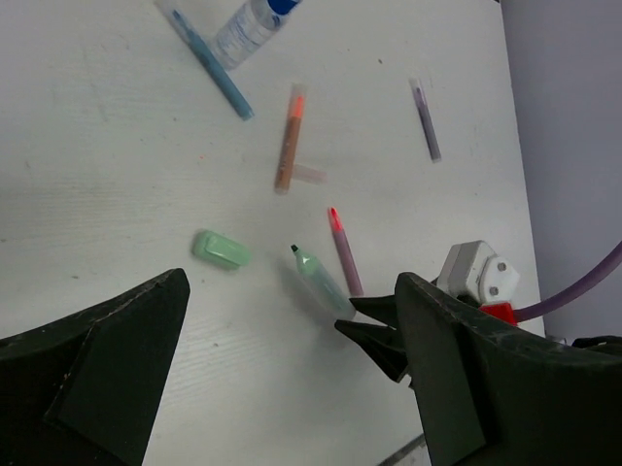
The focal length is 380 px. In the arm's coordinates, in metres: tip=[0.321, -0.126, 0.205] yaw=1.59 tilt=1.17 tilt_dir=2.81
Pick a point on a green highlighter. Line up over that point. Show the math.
Green highlighter: pixel (212, 248)
Going straight down, the gripper lands at: (147, 287)
Error right in the picture: about 0.045 m
Error up in the picture: about 0.033 m
Picture right, in the arm's axes = (cos(yaw), sin(yaw)) = (cos(1.59), sin(1.59)) = (-0.019, 1.000)
Picture up, in the arm's axes = (-sin(yaw), cos(yaw)) = (-1.000, -0.019)
Move = error right * picture right + error up * picture up = 0.045 * (-0.019, 1.000) + 0.033 * (-1.000, -0.019) = (-0.034, 0.044) m
New position = tip + move = (0.321, -0.126) + (-0.034, 0.044) = (0.287, -0.082) m
Length of the move = sqrt((-0.034)^2 + 0.044^2) = 0.056 m
Already lined up (within 0.02 m)? 0.056 >= 0.02, so no
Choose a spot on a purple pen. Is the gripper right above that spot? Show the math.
Purple pen: pixel (355, 286)
Going straight down, the gripper lands at: (147, 287)
Error right in the picture: about 0.218 m
Error up in the picture: about 0.005 m
Picture right, in the arm's axes = (cos(yaw), sin(yaw)) = (cos(1.59), sin(1.59)) = (-0.019, 1.000)
Picture up, in the arm's axes = (-sin(yaw), cos(yaw)) = (-1.000, -0.019)
Move = error right * picture right + error up * picture up = 0.218 * (-0.019, 1.000) + 0.005 * (-1.000, -0.019) = (-0.009, 0.218) m
New position = tip + move = (0.321, -0.126) + (-0.009, 0.218) = (0.312, 0.092) m
Length of the move = sqrt((-0.009)^2 + 0.218^2) = 0.218 m
Lined up (within 0.02 m)? 0.218 >= 0.02, so no
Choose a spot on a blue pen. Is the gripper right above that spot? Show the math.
Blue pen: pixel (178, 21)
Going straight down, the gripper lands at: (147, 287)
Error right in the picture: about 0.005 m
Error up in the picture: about 0.224 m
Picture right, in the arm's axes = (cos(yaw), sin(yaw)) = (cos(1.59), sin(1.59)) = (-0.019, 1.000)
Picture up, in the arm's axes = (-sin(yaw), cos(yaw)) = (-1.000, -0.019)
Move = error right * picture right + error up * picture up = 0.005 * (-0.019, 1.000) + 0.224 * (-1.000, -0.019) = (-0.224, 0.001) m
New position = tip + move = (0.321, -0.126) + (-0.224, 0.001) = (0.097, -0.125) m
Length of the move = sqrt((-0.224)^2 + 0.001^2) = 0.224 m
Lined up (within 0.02 m)? 0.224 >= 0.02, so no
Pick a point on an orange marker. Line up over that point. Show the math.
Orange marker: pixel (296, 104)
Going straight down, the gripper lands at: (147, 287)
Error right in the picture: about 0.132 m
Error up in the picture: about 0.190 m
Picture right, in the arm's axes = (cos(yaw), sin(yaw)) = (cos(1.59), sin(1.59)) = (-0.019, 1.000)
Picture up, in the arm's axes = (-sin(yaw), cos(yaw)) = (-1.000, -0.019)
Move = error right * picture right + error up * picture up = 0.132 * (-0.019, 1.000) + 0.190 * (-1.000, -0.019) = (-0.193, 0.128) m
New position = tip + move = (0.321, -0.126) + (-0.193, 0.128) = (0.128, 0.002) m
Length of the move = sqrt((-0.193)^2 + 0.128^2) = 0.232 m
Already lined up (within 0.02 m)? 0.232 >= 0.02, so no
